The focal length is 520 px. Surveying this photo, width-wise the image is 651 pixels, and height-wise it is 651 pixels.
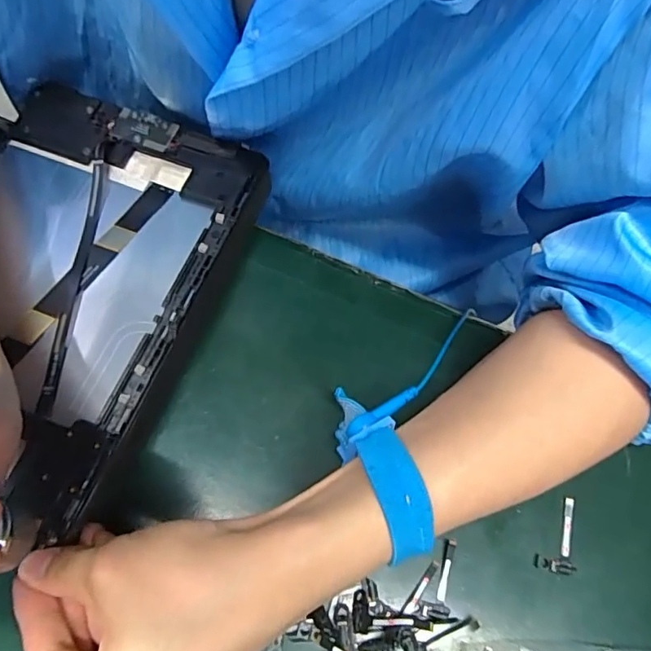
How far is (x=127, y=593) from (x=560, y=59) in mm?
226

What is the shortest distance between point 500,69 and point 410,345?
0.468 ft

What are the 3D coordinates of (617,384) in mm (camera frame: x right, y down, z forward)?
(120, 25, 211)

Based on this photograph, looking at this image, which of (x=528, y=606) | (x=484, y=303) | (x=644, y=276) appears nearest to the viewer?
(x=644, y=276)

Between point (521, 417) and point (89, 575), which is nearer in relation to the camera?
point (89, 575)

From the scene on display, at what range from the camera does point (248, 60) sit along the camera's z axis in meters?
0.203

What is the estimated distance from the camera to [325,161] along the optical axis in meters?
0.298

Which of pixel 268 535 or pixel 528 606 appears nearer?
pixel 268 535

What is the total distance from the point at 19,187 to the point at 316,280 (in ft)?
0.662

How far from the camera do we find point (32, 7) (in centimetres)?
27.8

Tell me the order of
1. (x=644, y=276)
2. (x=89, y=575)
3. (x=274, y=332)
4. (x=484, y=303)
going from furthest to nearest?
(x=484, y=303) > (x=274, y=332) > (x=644, y=276) > (x=89, y=575)

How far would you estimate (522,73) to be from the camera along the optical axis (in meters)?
0.181

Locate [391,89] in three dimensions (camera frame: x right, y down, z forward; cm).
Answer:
(3.2, -11.3, 26.1)

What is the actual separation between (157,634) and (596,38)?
234 millimetres

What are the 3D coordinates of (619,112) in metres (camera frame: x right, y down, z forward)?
(0.100, -0.071, 0.182)

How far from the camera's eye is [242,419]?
0.883 feet

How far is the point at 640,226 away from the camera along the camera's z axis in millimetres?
208

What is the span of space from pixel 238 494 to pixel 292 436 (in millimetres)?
40

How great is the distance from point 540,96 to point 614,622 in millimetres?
227

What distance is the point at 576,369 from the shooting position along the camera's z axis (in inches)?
8.39

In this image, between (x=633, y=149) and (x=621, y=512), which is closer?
(x=633, y=149)

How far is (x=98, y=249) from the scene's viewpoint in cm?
28.3

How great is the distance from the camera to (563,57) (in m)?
0.171
